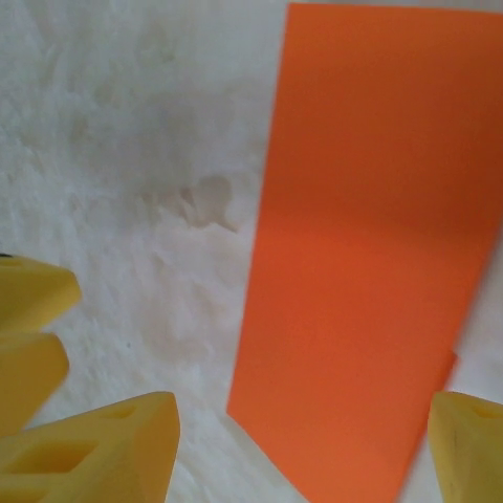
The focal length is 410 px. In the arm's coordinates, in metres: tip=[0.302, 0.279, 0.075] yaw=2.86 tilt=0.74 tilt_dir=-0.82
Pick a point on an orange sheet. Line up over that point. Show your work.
Orange sheet: at (410, 109)
Where the gripper would land: (416, 342)
Gap right in the picture ≈ -0.003 m
Gap up in the picture ≈ 0.079 m
Picture right, in the arm's axes = (cos(yaw), sin(yaw)) = (cos(2.86), sin(2.86)) = (-0.961, 0.278)
Picture up, in the arm's axes = (-sin(yaw), cos(yaw)) = (-0.278, -0.961)
Move = gap right × picture right + gap up × picture up = -0.003 × (-0.961, 0.278) + 0.079 × (-0.278, -0.961) = (-0.019, -0.077) m
New position = tip + move = (0.302, 0.279) + (-0.019, -0.077) = (0.283, 0.202) m
Length of the move = √((-0.019)² + (-0.077)²) = 0.079 m
Lined up before moving (within 0.02 m)? 0.079 ≥ 0.02, so no
